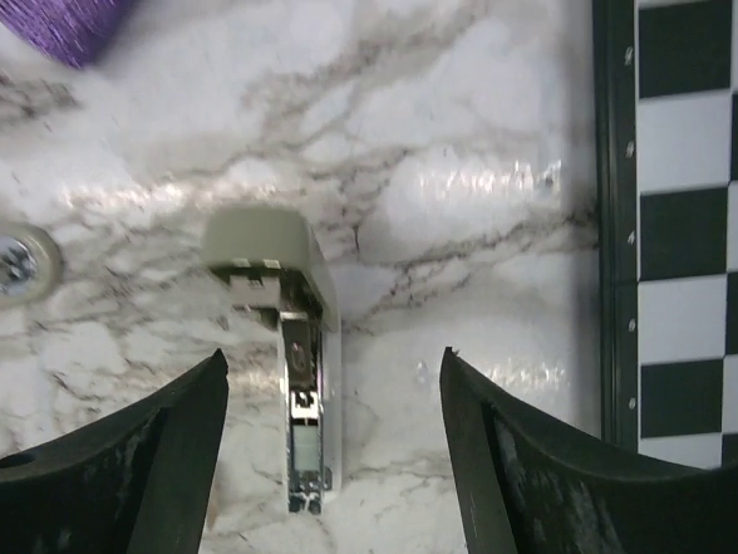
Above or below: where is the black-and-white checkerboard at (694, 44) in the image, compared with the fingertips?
Above.
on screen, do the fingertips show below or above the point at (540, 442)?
Above.
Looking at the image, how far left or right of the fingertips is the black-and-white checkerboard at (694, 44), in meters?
Right by 0.139 meters.
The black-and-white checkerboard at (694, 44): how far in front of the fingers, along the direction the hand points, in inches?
4.6 inches.
